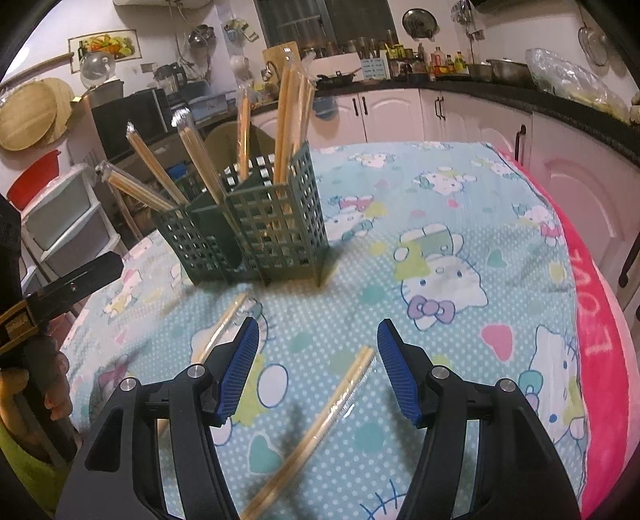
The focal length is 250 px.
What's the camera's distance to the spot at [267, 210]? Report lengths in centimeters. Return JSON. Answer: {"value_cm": 20.2}
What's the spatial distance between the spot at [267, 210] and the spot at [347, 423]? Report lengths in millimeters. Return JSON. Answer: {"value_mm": 174}
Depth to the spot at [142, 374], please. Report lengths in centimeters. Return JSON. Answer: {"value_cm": 18.9}
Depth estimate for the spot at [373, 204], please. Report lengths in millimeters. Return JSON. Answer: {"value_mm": 334}
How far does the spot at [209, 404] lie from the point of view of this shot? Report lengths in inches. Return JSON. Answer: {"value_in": 2.5}
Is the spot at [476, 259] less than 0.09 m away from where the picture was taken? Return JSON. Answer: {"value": false}
